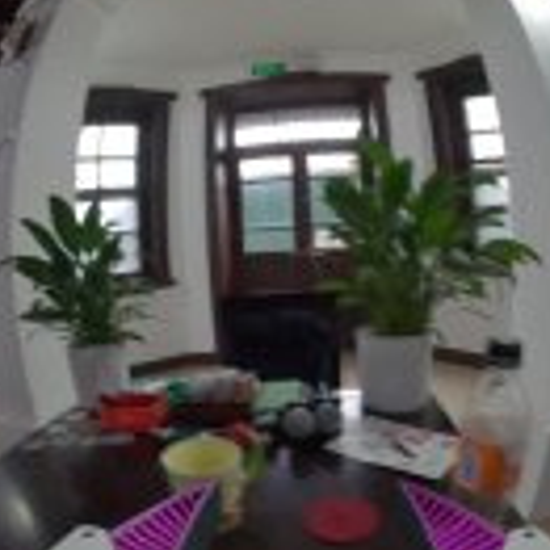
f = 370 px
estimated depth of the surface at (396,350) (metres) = 0.70
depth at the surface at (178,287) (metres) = 3.41
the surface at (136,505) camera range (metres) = 0.43
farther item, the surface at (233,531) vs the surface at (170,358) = surface at (170,358)
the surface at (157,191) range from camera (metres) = 3.25
